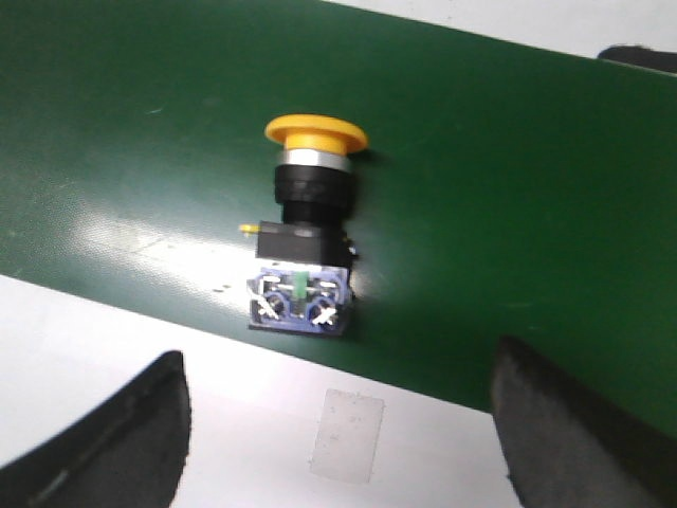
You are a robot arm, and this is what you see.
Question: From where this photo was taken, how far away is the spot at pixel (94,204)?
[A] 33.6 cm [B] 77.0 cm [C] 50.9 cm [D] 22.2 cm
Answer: [D] 22.2 cm

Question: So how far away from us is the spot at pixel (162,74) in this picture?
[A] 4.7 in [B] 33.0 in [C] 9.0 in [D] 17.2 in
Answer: [C] 9.0 in

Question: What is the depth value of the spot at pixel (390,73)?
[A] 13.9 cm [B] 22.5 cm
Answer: [B] 22.5 cm

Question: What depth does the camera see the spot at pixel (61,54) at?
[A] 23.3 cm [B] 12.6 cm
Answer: [A] 23.3 cm

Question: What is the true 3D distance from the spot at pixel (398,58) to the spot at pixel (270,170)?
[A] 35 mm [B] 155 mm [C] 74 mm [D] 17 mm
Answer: [C] 74 mm

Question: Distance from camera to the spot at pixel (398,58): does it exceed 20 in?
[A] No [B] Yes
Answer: [A] No

